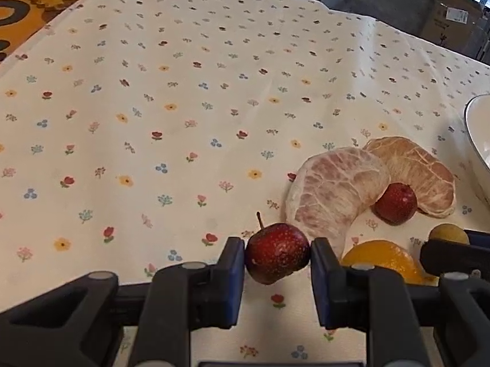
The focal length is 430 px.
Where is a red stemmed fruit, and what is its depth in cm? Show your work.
Position in the image: (277, 252)
Edge pixels: (266, 285), (287, 223)
Span in the image = √((287 − 266)² + (285 − 223)²) = 65 px
Physical span ≈ 2.4 cm
Depth = focal length × physical span / span in the image = 430 × 2.4 / 65 = 15.9 cm
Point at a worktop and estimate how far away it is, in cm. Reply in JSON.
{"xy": [169, 119], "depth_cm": 27.0}
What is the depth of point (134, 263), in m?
0.172
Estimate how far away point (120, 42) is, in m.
0.302
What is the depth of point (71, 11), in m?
0.325
